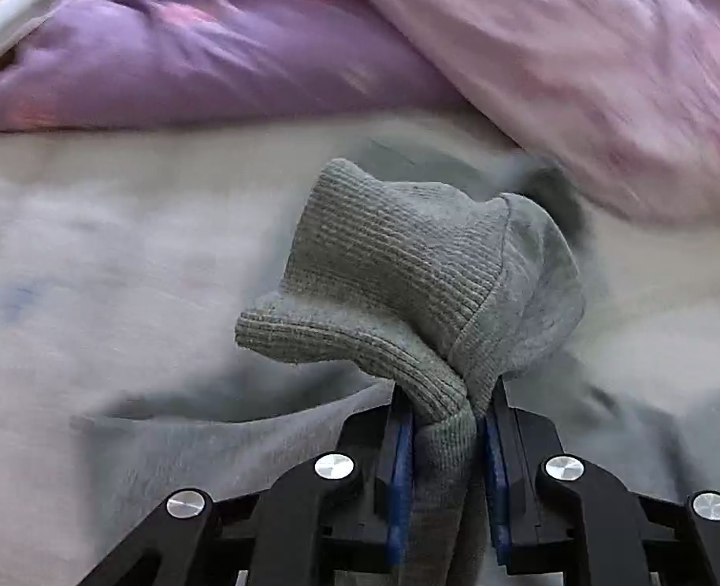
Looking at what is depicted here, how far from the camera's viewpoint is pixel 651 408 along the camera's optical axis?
0.890ft

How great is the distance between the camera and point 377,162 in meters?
0.431

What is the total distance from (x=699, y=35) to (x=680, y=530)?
1.818 feet

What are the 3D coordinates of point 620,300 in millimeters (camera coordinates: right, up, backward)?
(196, -9, -329)

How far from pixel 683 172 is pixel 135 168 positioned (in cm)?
53.1

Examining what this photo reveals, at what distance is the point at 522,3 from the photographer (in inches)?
15.92

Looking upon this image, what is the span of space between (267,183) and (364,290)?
336 millimetres

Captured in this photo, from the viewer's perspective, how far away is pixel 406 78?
464 mm

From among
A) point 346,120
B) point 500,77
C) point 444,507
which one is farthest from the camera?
point 346,120

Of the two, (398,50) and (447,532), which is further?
(398,50)

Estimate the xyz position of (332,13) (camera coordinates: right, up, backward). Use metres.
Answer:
(-0.044, 0.315, -0.486)

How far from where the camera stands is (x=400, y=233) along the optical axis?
110 mm

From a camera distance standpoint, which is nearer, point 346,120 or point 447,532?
point 447,532

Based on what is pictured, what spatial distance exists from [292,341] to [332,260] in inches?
0.85

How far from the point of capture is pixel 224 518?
0.076 m

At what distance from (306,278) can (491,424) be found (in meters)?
0.057

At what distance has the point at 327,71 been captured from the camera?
46.4 centimetres

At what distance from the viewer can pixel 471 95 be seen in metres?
0.428

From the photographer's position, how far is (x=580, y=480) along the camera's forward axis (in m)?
0.069

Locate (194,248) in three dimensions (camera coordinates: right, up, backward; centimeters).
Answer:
(-13.8, 3.4, -38.1)

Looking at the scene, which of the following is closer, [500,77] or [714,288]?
[714,288]

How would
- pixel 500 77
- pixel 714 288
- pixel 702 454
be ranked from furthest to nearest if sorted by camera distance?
1. pixel 500 77
2. pixel 714 288
3. pixel 702 454

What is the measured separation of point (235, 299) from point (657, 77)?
43.5 centimetres
